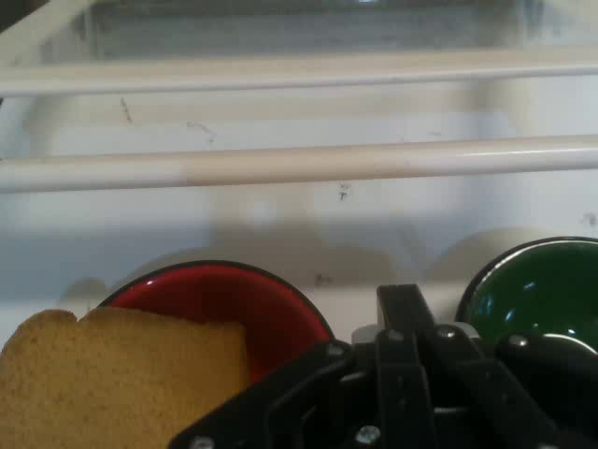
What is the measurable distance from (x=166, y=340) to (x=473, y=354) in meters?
0.205

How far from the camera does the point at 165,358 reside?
0.939 feet

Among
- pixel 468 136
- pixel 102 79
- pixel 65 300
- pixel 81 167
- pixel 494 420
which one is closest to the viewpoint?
pixel 494 420

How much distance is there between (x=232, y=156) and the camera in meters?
0.290

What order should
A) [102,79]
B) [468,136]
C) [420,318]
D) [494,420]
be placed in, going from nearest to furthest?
[494,420] → [420,318] → [102,79] → [468,136]

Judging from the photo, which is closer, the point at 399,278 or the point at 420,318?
the point at 420,318

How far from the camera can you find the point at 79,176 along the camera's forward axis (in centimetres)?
27.6

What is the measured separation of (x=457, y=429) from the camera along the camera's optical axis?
112 mm

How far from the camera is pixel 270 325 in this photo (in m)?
0.332

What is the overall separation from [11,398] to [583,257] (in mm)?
309

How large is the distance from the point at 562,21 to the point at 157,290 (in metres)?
0.409

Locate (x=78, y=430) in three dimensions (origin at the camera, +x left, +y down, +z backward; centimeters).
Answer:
(9.6, 9.0, -24.8)

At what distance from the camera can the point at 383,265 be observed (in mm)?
389

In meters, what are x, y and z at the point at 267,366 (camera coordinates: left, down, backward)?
(0.019, 0.086, -0.343)

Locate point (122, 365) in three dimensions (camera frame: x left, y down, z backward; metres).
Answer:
(0.085, 0.068, -0.274)

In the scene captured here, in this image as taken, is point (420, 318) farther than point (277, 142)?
No

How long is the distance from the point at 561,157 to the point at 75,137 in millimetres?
354

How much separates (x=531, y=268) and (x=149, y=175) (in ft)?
0.733

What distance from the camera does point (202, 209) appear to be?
41.4cm

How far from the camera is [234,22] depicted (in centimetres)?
50.5

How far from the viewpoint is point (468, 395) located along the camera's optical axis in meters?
0.110

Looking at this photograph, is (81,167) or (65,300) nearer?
(81,167)

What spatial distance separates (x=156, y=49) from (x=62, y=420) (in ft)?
1.119
